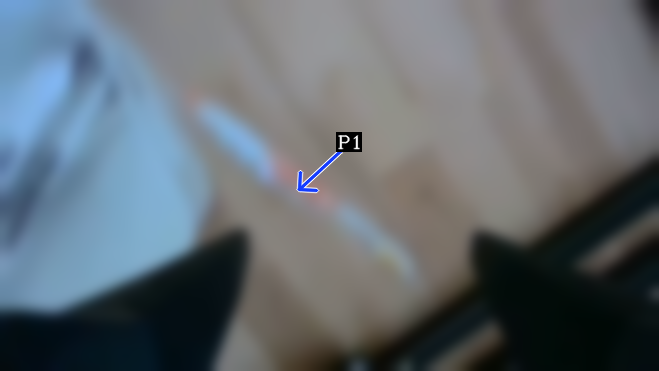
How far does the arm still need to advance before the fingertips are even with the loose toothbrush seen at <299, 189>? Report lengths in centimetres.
Only counting the approach direction, the loose toothbrush seen at <299, 189> is forward of the fingertip plane by 11.5cm.

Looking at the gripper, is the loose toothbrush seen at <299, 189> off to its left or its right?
Measured against the claw, the loose toothbrush seen at <299, 189> lies left.

